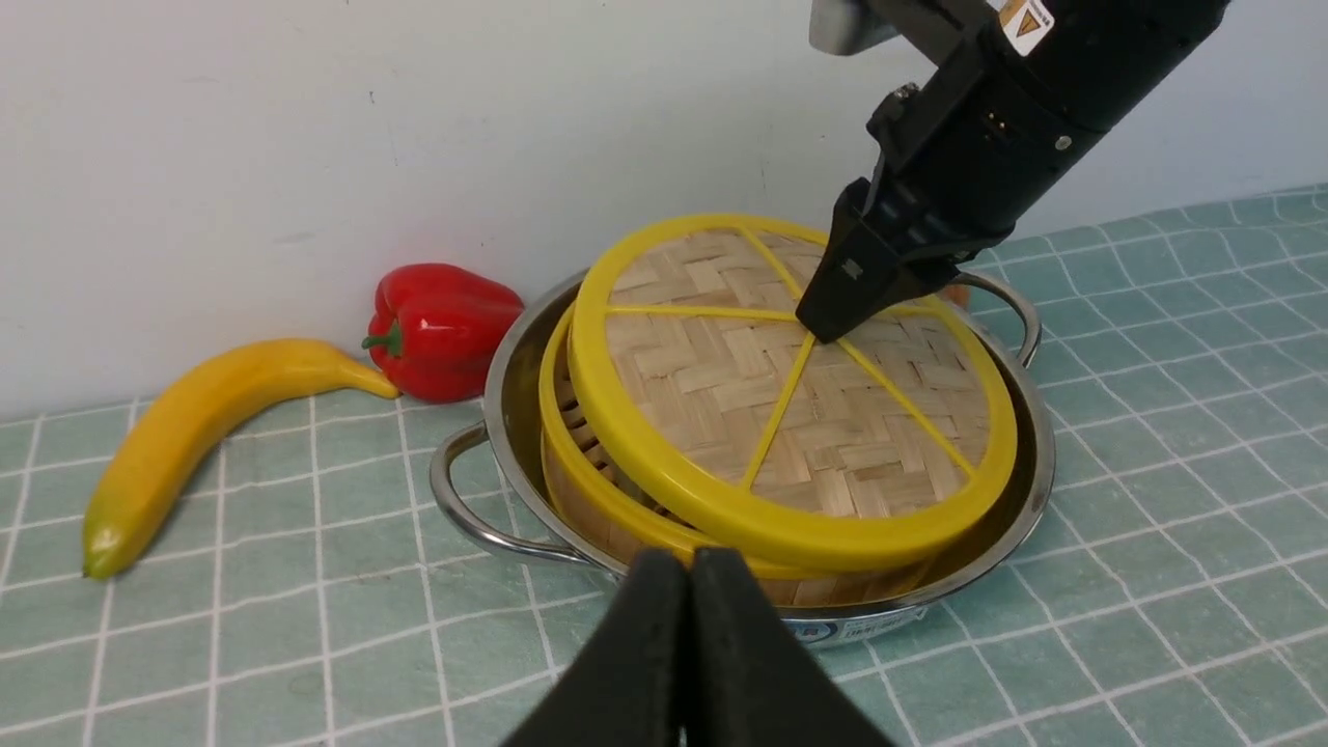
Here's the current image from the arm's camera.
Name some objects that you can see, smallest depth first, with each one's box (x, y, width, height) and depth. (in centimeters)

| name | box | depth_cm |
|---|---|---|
| metal bowl with handles | [430, 273, 625, 375] | 44.7 |
| yellow banana | [83, 338, 316, 242] | 45.6 |
| red bell pepper | [362, 264, 162, 140] | 51.0 |

